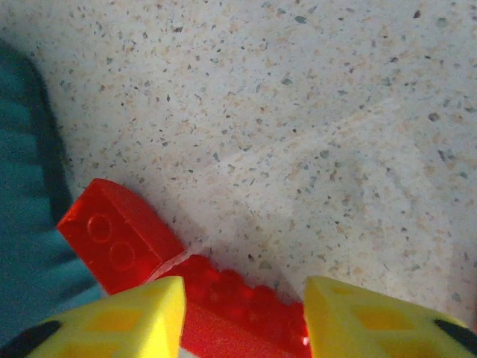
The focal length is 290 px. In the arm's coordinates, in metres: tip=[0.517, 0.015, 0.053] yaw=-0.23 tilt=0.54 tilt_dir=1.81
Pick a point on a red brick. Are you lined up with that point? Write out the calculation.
Red brick: at (235, 297)
Where the gripper would land: (266, 261)
Offset right in the picture ≈ -0.010 m
Offset up in the picture ≈ -0.011 m
Picture right, in the arm's axes = (cos(yaw), sin(yaw)) = (cos(-0.23), sin(-0.23)) = (0.974, -0.228)
Picture up, in the arm's axes = (-sin(yaw), cos(yaw)) = (0.228, 0.974)
Move = offset right × picture right + offset up × picture up = -0.010 × (0.974, -0.228) + (-0.011) × (0.228, 0.974) = (-0.012, -0.008) m
Target = tip + move = (0.517, 0.015) + (-0.012, -0.008) = (0.505, 0.007) m
Distance to move = √((-0.012)² + (-0.008)²) = 0.014 m
Lined up (within 0.02 m)? 0.014 < 0.02, so yes
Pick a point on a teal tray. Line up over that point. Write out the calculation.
Teal tray: at (22, 186)
Where the gripper would land: (266, 261)
Offset right in the picture ≈ -0.098 m
Offset up in the picture ≈ 0.034 m
Picture right, in the arm's axes = (cos(yaw), sin(yaw)) = (cos(-0.23), sin(-0.23)) = (0.974, -0.228)
Picture up, in the arm's axes = (-sin(yaw), cos(yaw)) = (0.228, 0.974)
Move = offset right × picture right + offset up × picture up = -0.098 × (0.974, -0.228) + 0.034 × (0.228, 0.974) = (-0.088, 0.055) m
Target = tip + move = (0.517, 0.015) + (-0.088, 0.055) = (0.429, 0.070) m
Distance to move = √((-0.088)² + 0.055²) = 0.104 m
Lined up to begin with (within 0.02 m)? 0.104 ≥ 0.02, so no
